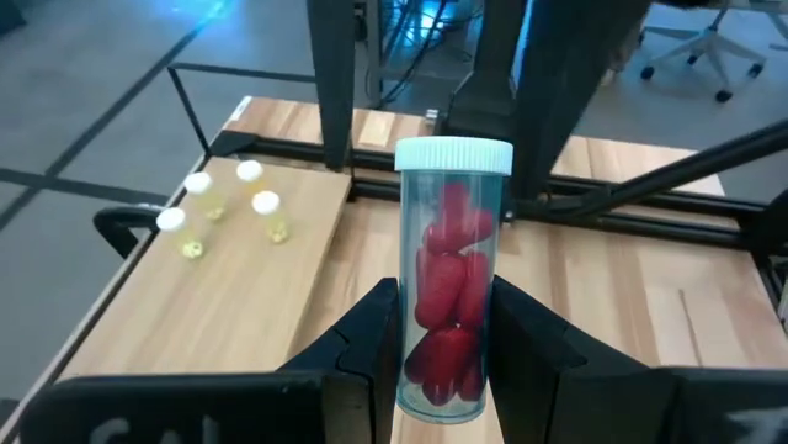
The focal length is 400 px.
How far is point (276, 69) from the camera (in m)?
2.263
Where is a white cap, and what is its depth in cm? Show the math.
Location: (445, 153)
Edge pixels: (395, 152), (511, 156)
Size in pixels = sqrt((511 - 395)**2 + (156 - 152)**2) = 116 px
Physical size ~ 2.6 cm
Distance from the camera = focal length * physical size / size in pixels = 400 * 2.6 / 116 = 9.0 cm
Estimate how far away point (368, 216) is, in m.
0.534
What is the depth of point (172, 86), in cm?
215.6
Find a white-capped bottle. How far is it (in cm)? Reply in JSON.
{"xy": [170, 221], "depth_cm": 39.2}
